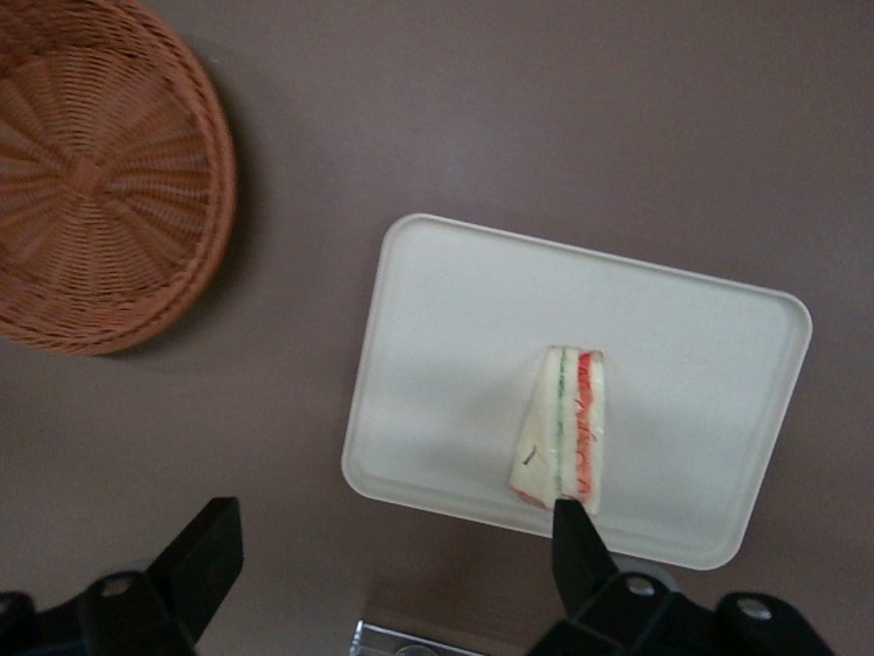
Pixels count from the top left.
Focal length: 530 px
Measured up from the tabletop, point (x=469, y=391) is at zero millimetres.
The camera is four hundred seventy-two millimetres above the tabletop.
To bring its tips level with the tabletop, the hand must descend three hundred nineteen millimetres.
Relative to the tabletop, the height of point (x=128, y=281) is seventeen millimetres.
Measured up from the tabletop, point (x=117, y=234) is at sixteen millimetres.
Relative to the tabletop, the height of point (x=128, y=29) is forty-three millimetres.
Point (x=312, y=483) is zero millimetres above the tabletop.
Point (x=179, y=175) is seventeen millimetres above the tabletop.
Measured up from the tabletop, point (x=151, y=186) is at seventeen millimetres.
